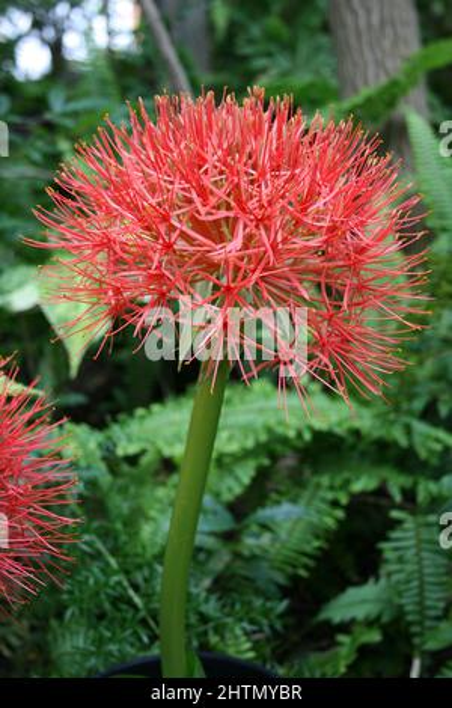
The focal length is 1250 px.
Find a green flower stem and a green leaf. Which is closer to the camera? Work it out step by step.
Green flower stem: at (187, 521), depth ≈ 58.5 cm
Green leaf: at (68, 315), depth ≈ 94.6 cm
Depths: 58.5 < 94.6
Closer: green flower stem
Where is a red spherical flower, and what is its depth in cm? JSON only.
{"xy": [244, 234], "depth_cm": 52.7}
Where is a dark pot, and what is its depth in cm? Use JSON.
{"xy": [207, 662], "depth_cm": 69.6}
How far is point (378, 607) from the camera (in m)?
0.82
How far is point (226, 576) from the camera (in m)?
0.86
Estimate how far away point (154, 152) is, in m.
0.55
